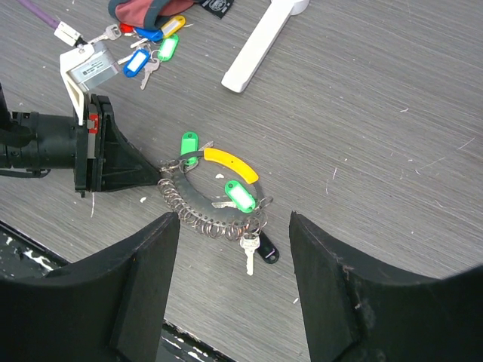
**Scanning the photo from the right edge inward, does the green tag near (170, 43) show up earlier than the bare silver key near (250, 245)?
1: no
2: yes**
1: no

**Suppose the robot is aiming for the bare silver key near (250, 245) but is positioned above the green tag near (170, 43) by mistake. To fix this, should it move right or left?
1: left
2: right**
2: right

**In top-left-origin pixel coordinates, is the y of the green tag near (170, 43) minus the y of the bare silver key near (250, 245) negative or positive?
1: positive
2: negative**
2: negative

